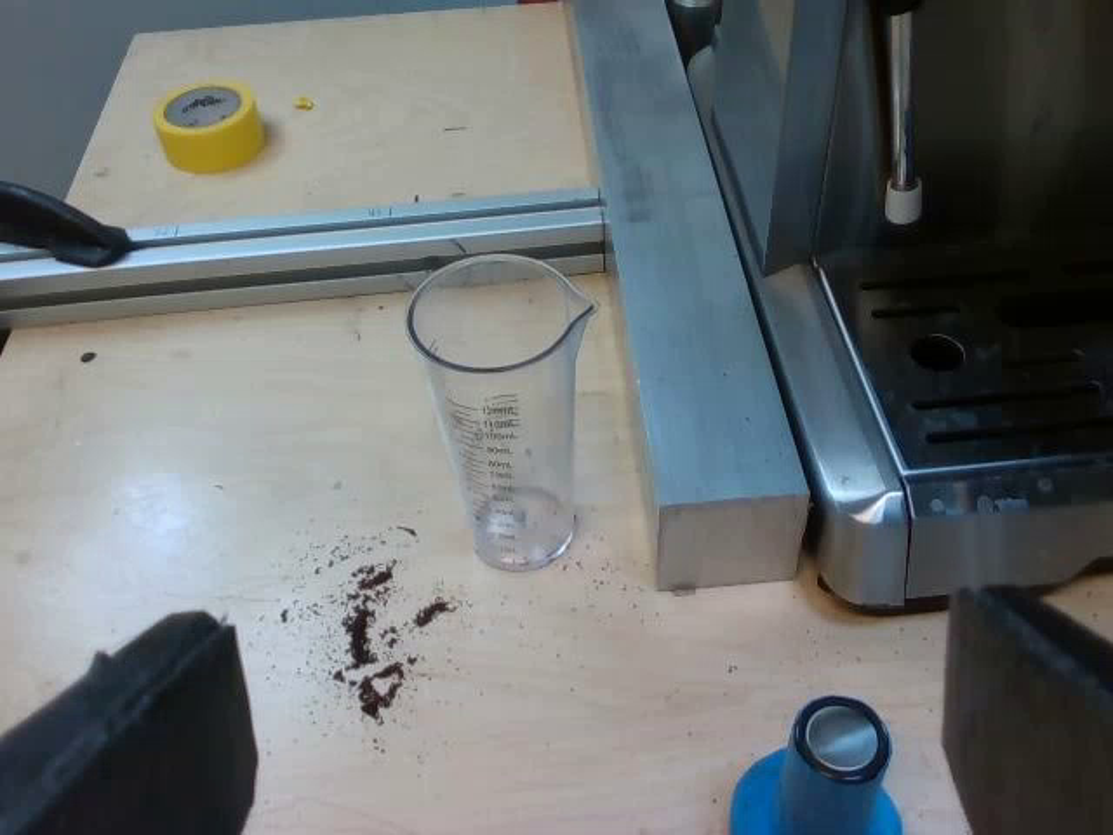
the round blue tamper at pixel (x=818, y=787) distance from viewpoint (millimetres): 272
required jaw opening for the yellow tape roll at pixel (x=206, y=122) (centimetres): 5
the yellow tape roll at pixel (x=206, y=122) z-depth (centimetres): 57
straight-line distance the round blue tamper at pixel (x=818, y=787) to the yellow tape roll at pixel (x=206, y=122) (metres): 0.47
